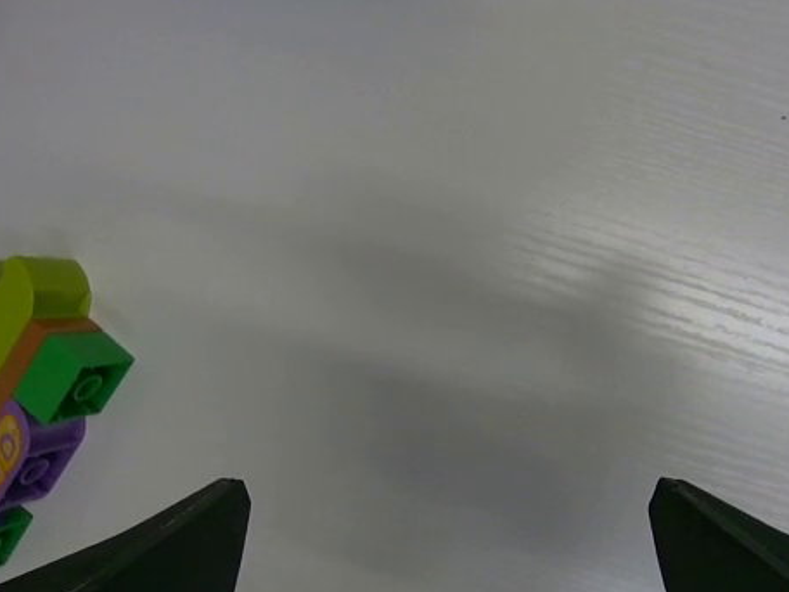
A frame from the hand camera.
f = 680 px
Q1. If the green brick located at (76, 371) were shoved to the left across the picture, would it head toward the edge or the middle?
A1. the edge

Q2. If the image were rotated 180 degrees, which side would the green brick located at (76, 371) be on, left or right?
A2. right

